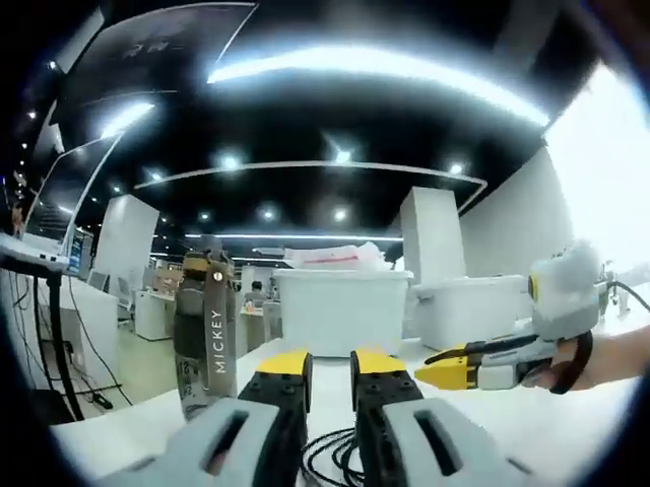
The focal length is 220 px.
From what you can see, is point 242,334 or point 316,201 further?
point 316,201

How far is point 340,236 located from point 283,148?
292.3 centimetres

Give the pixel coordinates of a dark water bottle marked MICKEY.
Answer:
(206, 339)

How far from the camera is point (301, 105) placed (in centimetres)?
204.7

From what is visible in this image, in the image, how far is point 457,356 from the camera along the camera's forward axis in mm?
169

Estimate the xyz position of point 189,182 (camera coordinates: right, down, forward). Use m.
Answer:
(-2.762, -1.264, 3.343)

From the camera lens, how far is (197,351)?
0.148 m

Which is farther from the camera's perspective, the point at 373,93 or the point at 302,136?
the point at 302,136

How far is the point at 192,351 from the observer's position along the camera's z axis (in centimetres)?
14.9

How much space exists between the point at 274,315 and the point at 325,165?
2.214 meters

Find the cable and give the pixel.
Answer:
(327,455)

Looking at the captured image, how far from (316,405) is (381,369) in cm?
30.4

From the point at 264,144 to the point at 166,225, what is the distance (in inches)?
162.75

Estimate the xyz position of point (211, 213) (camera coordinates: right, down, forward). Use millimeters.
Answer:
(-2827, -794, 4433)

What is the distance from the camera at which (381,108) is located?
200.5 centimetres

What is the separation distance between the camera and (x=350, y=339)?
605 mm

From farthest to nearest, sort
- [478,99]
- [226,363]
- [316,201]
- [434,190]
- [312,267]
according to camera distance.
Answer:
[316,201], [434,190], [478,99], [312,267], [226,363]

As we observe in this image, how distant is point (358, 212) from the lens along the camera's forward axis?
4.406m

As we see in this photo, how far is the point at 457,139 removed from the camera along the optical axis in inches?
85.95
